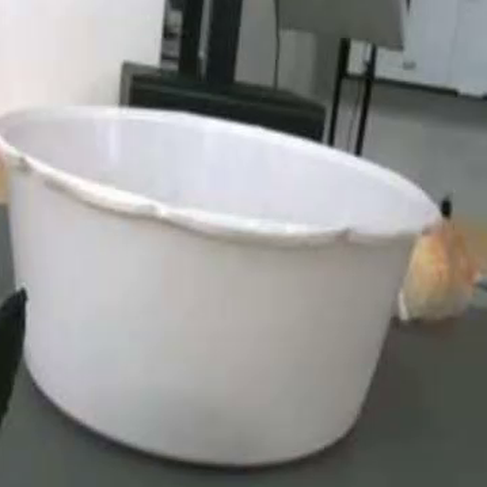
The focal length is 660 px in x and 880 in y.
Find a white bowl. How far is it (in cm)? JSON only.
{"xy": [201, 277], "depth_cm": 24.7}
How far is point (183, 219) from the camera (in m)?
0.234
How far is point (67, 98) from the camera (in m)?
0.756
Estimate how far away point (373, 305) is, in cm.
28.7
